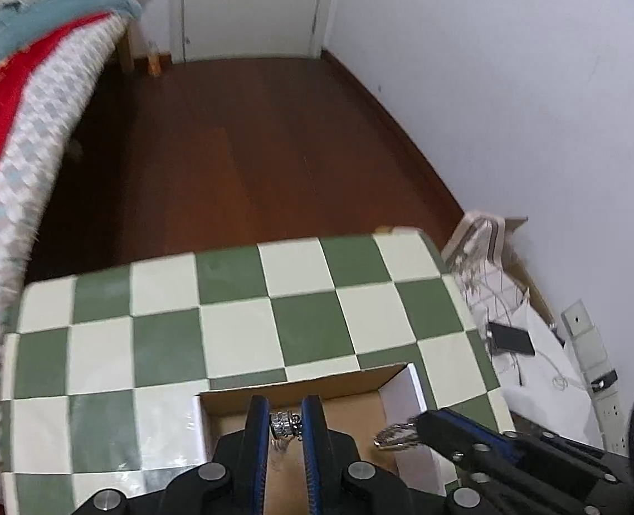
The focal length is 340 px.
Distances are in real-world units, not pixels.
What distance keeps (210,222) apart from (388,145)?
890mm

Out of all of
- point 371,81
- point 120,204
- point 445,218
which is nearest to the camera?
point 120,204

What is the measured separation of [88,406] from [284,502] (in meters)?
0.210

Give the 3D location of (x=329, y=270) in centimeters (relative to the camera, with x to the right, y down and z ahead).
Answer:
(1.5, 1.5, 40.6)

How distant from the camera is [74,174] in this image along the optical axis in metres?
1.055

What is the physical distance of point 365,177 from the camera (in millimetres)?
1285

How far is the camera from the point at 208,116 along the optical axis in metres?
1.386

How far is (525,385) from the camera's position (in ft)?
2.017

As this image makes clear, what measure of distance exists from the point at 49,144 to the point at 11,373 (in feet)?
1.626

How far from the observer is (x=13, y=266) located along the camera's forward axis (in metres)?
0.348

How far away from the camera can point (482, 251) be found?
0.796m

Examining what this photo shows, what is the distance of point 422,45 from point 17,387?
1.559m

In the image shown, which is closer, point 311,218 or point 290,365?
point 290,365

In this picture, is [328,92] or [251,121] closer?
[251,121]

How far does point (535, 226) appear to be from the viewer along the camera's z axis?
850 millimetres

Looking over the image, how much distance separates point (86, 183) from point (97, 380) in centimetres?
106.4

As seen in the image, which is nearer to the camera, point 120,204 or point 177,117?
point 120,204

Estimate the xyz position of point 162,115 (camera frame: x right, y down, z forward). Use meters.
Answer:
(-0.675, -0.677, 1.355)

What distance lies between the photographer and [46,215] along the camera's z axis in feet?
3.001

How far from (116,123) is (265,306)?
4.690ft

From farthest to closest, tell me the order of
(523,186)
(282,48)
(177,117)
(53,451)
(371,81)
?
(282,48), (371,81), (177,117), (523,186), (53,451)

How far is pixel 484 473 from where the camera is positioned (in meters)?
0.102

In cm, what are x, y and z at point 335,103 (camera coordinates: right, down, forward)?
(11.0, -80.4, 164.8)
